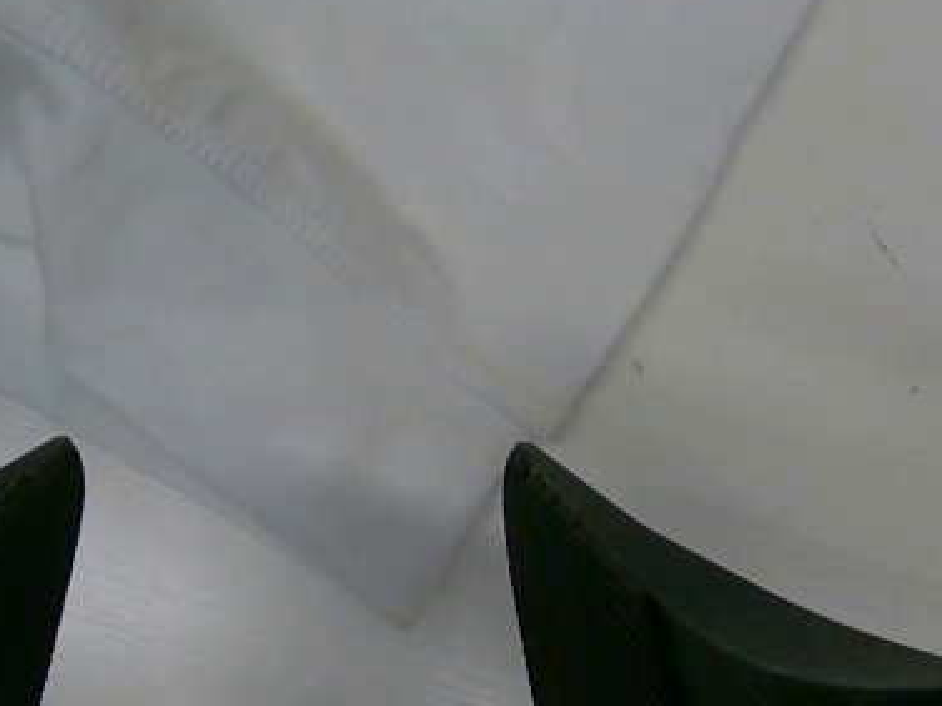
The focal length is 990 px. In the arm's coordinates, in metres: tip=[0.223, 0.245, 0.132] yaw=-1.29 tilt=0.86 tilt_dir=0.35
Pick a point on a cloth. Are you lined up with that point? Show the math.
Cloth: pixel (351, 63)
Going straight down, the gripper lands at: (343, 403)
Error right in the image ≈ 0.003 m
Error up in the image ≈ 0.092 m
Image right, in the arm's axes = (cos(yaw), sin(yaw)) = (cos(-1.29), sin(-1.29)) = (0.277, -0.961)
Image up, in the arm's axes = (-sin(yaw), cos(yaw)) = (0.961, 0.277)
Move = error right · image right + error up · image up = 0.003 · (0.277, -0.961) + 0.092 · (0.961, 0.277) = (0.089, 0.023) m
New position = tip + move = (0.223, 0.245) + (0.089, 0.023) = (0.312, 0.268) m
Distance to move = √(0.089² + 0.023²) = 0.092 m
Lined up (within 0.02 m)? 0.092 ≥ 0.02, so no
